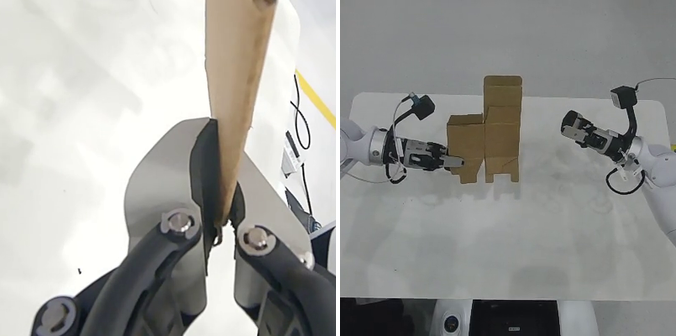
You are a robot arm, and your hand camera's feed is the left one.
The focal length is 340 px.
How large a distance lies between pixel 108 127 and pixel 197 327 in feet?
0.71

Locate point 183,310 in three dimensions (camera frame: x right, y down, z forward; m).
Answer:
(0.004, 0.039, 0.094)

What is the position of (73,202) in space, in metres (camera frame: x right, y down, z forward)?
(-0.075, 0.027, 0.284)

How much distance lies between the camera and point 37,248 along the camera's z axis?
0.26 metres

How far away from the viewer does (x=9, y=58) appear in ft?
0.88

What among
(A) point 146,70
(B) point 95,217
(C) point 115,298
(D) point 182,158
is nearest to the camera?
(C) point 115,298

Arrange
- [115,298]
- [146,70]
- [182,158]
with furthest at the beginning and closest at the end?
[146,70], [182,158], [115,298]

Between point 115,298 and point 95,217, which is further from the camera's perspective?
point 95,217

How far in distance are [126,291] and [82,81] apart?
10.33 inches

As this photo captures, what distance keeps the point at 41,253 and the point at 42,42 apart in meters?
0.17

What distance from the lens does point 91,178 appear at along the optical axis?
298 mm

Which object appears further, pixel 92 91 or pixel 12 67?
pixel 92 91

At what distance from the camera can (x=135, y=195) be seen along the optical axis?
0.11 m

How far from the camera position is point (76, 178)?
290 millimetres

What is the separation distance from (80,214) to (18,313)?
0.264 feet

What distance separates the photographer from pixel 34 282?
254mm

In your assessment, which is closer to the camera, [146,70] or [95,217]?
[95,217]

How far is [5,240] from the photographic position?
247mm

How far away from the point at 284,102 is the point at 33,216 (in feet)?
1.48

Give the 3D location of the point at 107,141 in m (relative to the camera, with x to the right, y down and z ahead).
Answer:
(-0.055, -0.024, 0.314)

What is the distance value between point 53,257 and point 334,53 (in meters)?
2.65

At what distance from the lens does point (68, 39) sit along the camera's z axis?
1.004 ft

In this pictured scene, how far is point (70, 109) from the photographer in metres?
0.30
